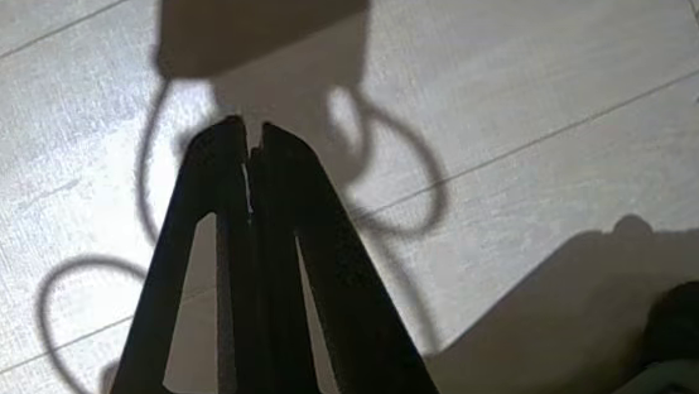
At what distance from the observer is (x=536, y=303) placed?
0.602 metres

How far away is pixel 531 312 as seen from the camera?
1.977 feet

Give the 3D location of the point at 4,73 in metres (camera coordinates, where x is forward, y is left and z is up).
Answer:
(0.513, 0.228, 0.082)

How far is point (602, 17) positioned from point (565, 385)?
0.252 metres

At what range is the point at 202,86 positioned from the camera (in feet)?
1.767

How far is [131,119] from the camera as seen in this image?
0.533 metres

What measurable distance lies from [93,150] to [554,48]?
0.311m

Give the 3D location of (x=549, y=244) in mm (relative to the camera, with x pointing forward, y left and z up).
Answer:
(598, -131, -32)

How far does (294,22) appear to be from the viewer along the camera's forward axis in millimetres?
544

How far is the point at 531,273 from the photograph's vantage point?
1.963 ft

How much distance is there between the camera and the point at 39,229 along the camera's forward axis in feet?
1.745

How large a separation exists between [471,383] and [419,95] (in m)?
0.204

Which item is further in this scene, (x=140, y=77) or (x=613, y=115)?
(x=613, y=115)

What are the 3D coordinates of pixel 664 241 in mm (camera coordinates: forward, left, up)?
(612, -207, -30)

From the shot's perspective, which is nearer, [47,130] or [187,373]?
[47,130]

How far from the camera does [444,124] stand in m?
0.572

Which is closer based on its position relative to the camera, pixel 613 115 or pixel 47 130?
pixel 47 130

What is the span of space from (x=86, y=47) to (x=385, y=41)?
0.647ft

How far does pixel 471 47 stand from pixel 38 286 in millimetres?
332

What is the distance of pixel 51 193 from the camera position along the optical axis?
0.530 metres

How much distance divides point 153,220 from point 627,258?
0.324 m
